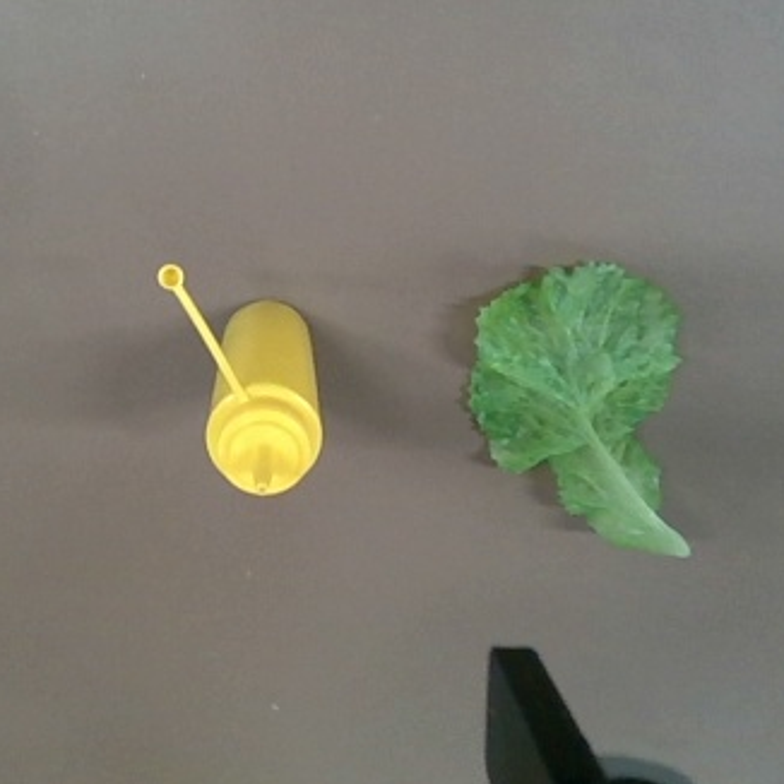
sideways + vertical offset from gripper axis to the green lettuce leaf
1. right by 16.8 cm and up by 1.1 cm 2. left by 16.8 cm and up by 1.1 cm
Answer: 1
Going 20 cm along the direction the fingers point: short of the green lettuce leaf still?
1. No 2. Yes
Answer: 2
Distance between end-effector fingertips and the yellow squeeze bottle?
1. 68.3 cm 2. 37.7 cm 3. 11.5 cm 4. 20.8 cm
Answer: 4
